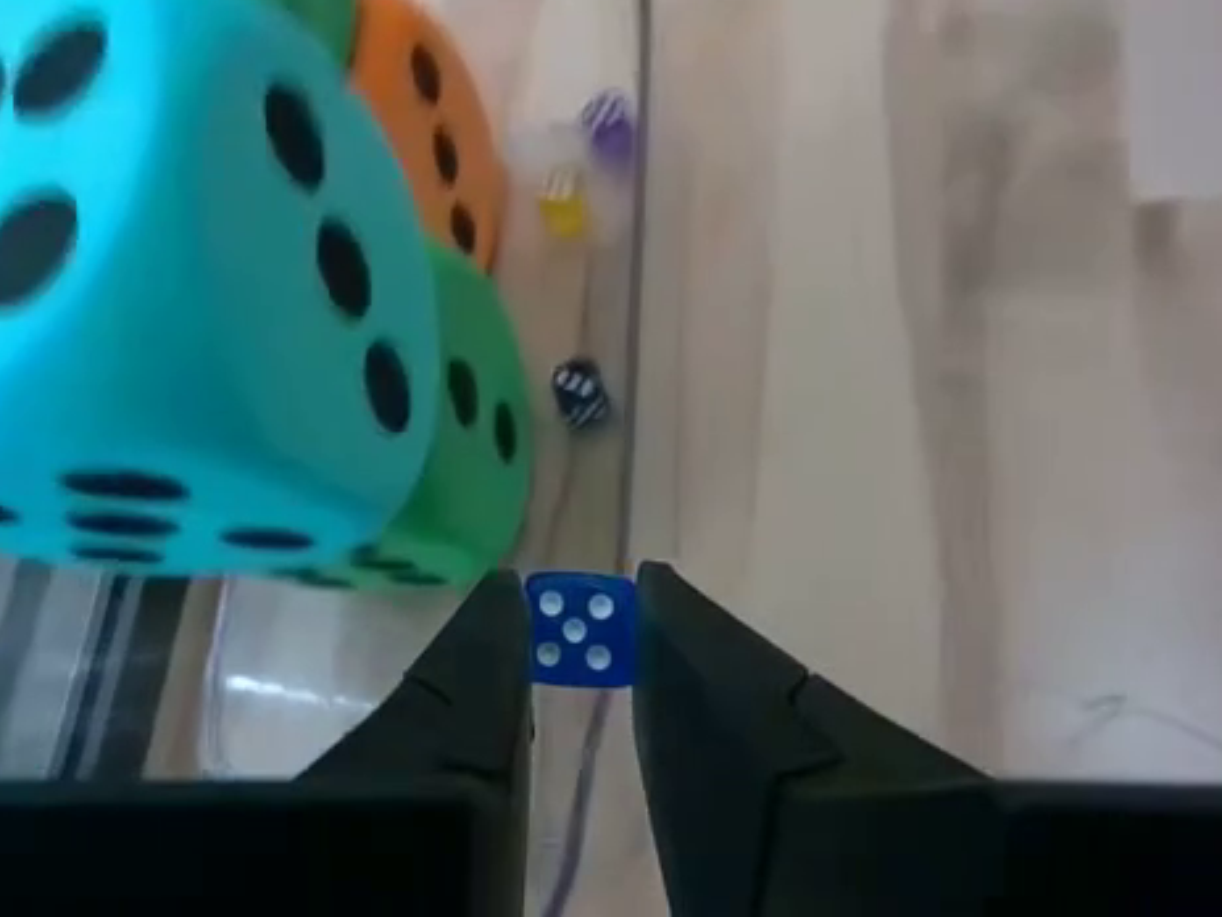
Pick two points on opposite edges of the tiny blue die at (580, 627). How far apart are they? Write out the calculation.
Physical size ≈ 1.3 cm
Edges: (580, 573), (580, 686)
Apparent size = 686 - 573 = 113 px
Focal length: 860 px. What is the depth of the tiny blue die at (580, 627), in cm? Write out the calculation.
Distance = focal length * physical size / apparent size = 860 * 1.3 / 113 = 9.9 cm
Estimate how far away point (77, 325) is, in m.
0.096
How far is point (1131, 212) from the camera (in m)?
0.214
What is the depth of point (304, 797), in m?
0.035
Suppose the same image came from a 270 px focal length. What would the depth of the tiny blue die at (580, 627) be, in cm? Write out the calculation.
Distance = focal length * physical size / apparent size = 270 * 1.3 / 113 = 3.1 cm
